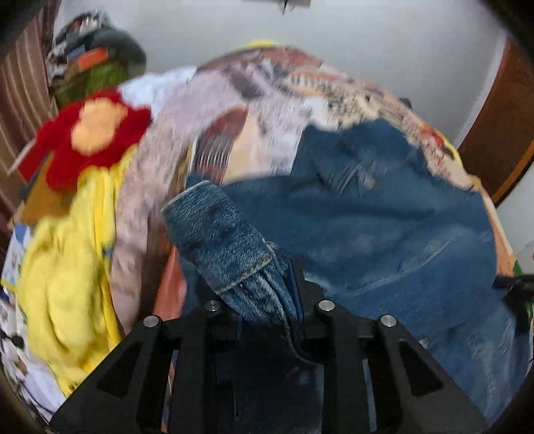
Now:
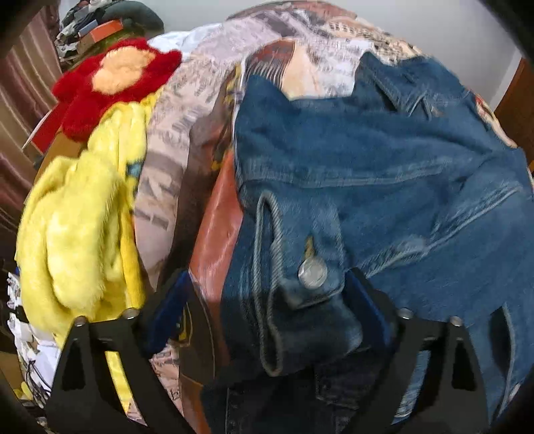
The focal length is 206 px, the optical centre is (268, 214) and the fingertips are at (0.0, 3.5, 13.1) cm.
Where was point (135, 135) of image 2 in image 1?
[106, 218]
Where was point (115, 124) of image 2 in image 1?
[91, 198]
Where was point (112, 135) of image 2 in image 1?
[89, 213]
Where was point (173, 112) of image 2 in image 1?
[135, 195]
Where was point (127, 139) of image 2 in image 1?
[101, 221]
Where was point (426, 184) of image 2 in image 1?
[338, 265]
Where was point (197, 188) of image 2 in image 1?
[156, 263]
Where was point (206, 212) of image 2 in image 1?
[162, 284]
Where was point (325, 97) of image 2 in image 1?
[266, 176]
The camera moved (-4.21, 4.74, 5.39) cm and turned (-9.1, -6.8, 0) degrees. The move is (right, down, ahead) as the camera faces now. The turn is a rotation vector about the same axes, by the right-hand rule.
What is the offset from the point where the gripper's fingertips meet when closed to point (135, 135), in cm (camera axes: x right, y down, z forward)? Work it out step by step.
In image 1: (106, 218)
Lens distortion: too large to triangulate
Depth by eye ≈ 14.6 cm
Right of the camera ≈ -11.9 cm
Down from the camera ≈ -7.1 cm
Offset = (right, down, depth) - fingertips = (-11.9, -7.1, 14.6) - (0.0, 3.5, 13.1) = (-11.9, -10.6, 1.5) cm
Between the fingers? no
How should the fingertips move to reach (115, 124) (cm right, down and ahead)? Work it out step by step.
In image 1: (91, 198)
Lens distortion: too large to triangulate
Depth by eye ≈ 15.6 cm
Right of the camera ≈ -16.2 cm
Down from the camera ≈ -9.6 cm
Offset = (right, down, depth) - fingertips = (-16.2, -9.6, 15.6) - (0.0, 3.5, 13.1) = (-16.2, -13.1, 2.5) cm
Between the fingers? no
